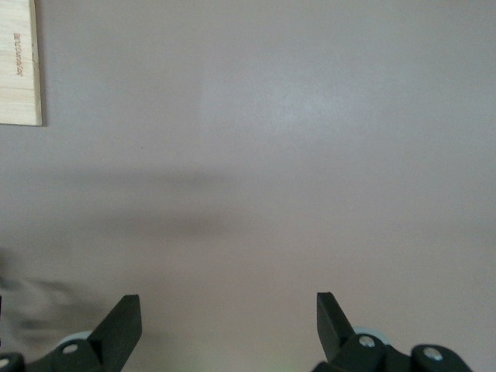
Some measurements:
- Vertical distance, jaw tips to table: 0.427 m
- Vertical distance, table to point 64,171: 0.000 m
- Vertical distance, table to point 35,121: 0.016 m
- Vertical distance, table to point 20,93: 0.018 m
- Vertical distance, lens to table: 0.578 m
